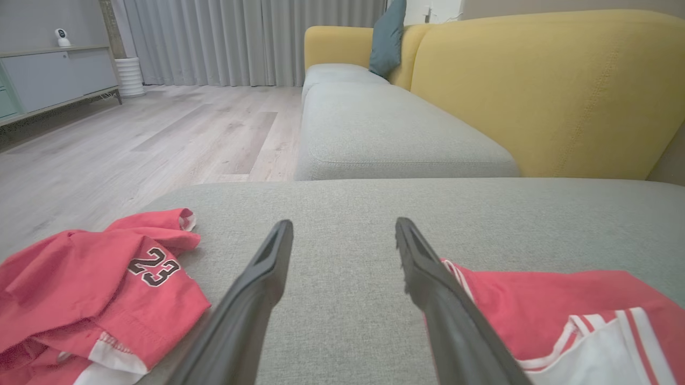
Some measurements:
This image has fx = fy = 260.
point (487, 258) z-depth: 27cm
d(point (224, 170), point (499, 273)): 131cm
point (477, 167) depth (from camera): 64cm
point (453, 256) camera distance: 27cm
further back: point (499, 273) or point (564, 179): point (564, 179)
